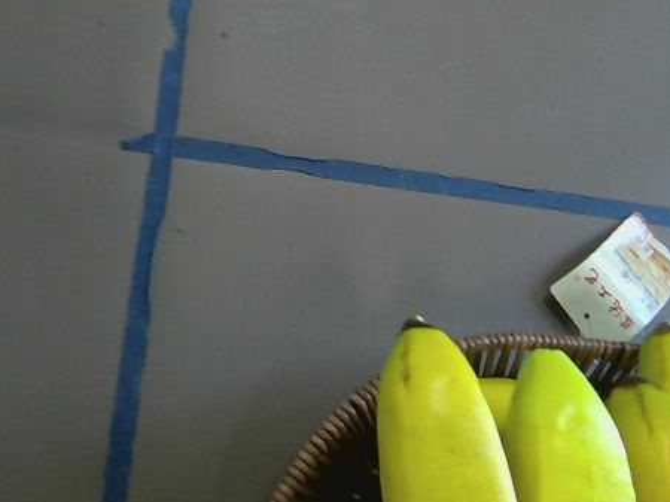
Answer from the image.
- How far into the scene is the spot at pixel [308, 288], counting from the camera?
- 30.4 centimeters
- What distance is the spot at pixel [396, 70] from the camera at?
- 33.9 centimeters
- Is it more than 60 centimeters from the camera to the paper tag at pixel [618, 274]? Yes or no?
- no
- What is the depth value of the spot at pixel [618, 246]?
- 34.4 centimeters
